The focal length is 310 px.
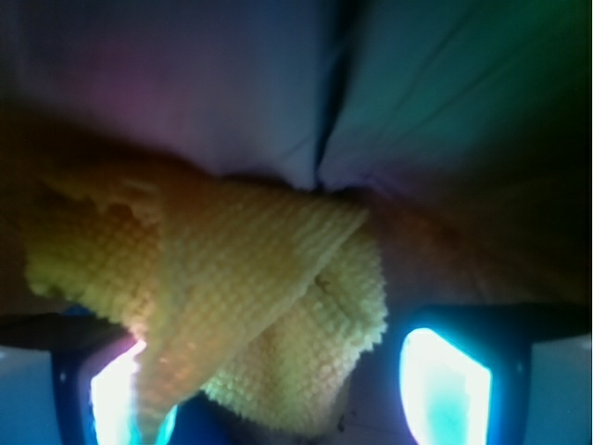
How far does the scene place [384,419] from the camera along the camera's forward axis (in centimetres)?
10.0

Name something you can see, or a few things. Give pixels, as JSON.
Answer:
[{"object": "yellow cloth", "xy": [242, 288]}]
